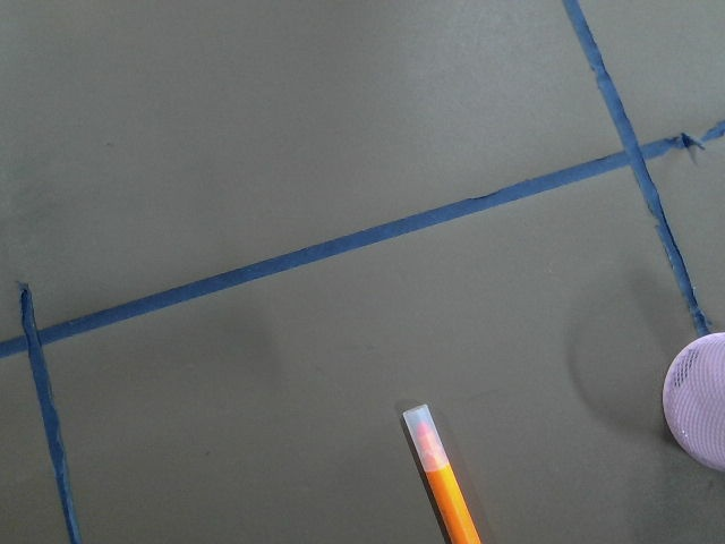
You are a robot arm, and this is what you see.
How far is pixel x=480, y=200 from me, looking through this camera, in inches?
It's 13.3 in away.

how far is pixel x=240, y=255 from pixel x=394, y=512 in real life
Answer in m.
Roughly 0.185 m in a straight line.

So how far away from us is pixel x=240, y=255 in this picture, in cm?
Depth: 33.9 cm.

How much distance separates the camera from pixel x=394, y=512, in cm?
Maybe 31.6 cm.

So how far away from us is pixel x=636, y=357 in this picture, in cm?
Roughly 32.4 cm from the viewpoint.

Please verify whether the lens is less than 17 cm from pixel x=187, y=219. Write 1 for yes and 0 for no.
0

